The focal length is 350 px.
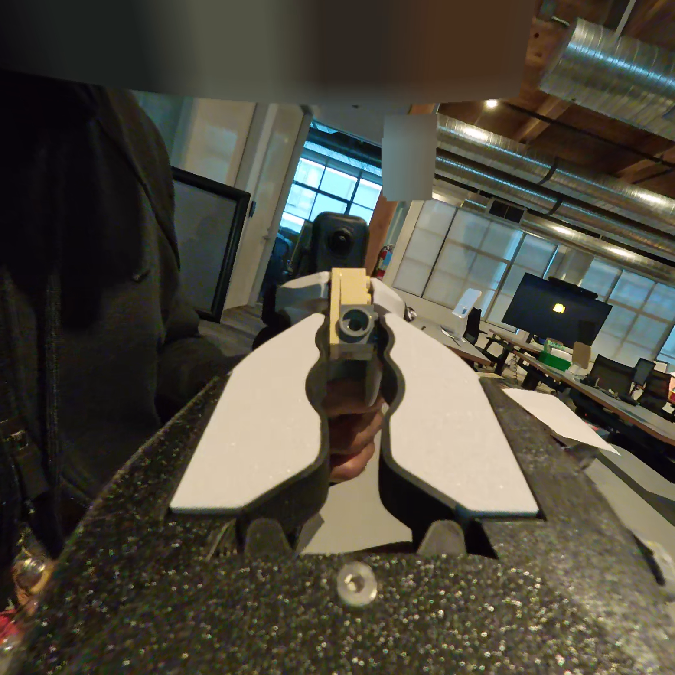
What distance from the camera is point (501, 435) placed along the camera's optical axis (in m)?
0.08

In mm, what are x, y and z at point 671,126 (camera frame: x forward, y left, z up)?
(2295, -2302, 1441)

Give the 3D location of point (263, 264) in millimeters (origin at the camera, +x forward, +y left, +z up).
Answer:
(4447, 891, 902)

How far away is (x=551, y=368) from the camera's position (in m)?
3.46

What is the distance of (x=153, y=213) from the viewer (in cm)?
28.5

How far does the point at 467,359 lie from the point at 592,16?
114.30 inches

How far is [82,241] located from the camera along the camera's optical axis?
0.676 ft

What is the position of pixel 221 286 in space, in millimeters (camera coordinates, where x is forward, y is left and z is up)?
(838, 265, 117)

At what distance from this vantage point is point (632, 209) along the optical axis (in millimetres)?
4301

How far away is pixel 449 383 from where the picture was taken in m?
0.09

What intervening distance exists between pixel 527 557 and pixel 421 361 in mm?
54

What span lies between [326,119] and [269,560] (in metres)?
5.04

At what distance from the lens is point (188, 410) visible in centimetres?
8.5

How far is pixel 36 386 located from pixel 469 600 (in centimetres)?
20.5

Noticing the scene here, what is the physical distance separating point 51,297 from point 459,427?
0.648 ft

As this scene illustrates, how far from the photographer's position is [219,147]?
2.86 meters

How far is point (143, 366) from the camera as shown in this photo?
0.26 meters

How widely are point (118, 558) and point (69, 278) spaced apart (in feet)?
0.62
